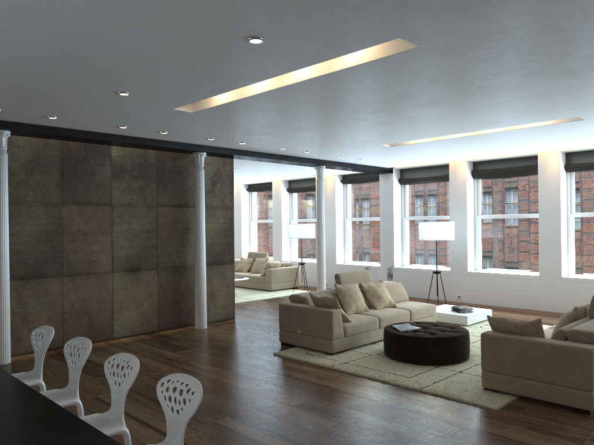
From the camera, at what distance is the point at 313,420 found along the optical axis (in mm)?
4416

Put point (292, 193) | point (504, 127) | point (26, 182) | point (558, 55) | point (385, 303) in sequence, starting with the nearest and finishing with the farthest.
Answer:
point (558, 55), point (26, 182), point (504, 127), point (385, 303), point (292, 193)

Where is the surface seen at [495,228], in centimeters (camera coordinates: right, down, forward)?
(412, 13, 1070)

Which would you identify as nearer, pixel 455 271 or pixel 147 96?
pixel 147 96

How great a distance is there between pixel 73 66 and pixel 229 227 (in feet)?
17.2

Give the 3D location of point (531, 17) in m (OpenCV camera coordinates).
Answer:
(1.51, -1.32, 3.30)

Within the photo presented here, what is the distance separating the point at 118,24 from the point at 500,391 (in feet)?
15.2

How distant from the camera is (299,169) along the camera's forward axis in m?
12.1

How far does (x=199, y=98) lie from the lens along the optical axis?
5.31 metres

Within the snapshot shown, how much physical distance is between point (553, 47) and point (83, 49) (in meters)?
3.50

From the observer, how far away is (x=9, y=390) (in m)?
2.99

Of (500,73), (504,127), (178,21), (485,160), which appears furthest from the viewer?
(485,160)

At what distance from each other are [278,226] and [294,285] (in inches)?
83.4

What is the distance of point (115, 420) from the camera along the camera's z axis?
3.29m

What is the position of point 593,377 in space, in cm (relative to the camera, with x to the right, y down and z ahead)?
(257, 134, 445)

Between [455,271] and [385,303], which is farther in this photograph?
[455,271]

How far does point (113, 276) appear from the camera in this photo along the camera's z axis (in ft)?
25.2

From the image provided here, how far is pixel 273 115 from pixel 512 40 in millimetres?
3049

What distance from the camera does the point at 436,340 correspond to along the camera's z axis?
599 cm

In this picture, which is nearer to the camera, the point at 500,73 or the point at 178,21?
the point at 178,21

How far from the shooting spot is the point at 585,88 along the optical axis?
5079 mm

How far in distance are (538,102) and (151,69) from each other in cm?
409

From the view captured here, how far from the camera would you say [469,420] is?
4380 mm
